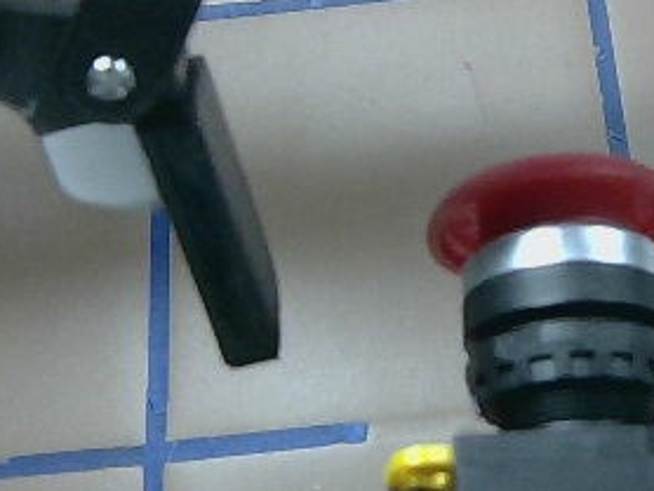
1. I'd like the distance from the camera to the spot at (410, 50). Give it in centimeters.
54.7 centimeters.
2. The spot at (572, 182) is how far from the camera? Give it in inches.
6.2 inches.
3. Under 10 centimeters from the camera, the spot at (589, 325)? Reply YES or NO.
NO.
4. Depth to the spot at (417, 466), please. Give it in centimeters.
14.9 centimeters.
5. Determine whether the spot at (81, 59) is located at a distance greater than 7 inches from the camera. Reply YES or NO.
NO.
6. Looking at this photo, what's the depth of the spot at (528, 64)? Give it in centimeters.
53.1 centimeters.
